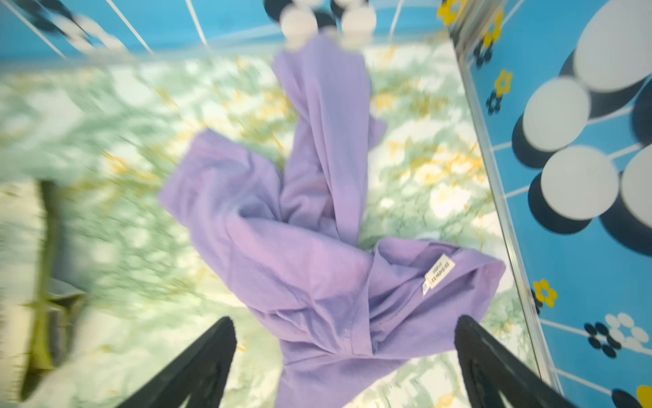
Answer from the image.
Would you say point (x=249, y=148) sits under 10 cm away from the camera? No.
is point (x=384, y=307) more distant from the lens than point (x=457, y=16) No.
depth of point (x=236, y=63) About 32.3 cm.
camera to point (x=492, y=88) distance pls About 35.5 cm.
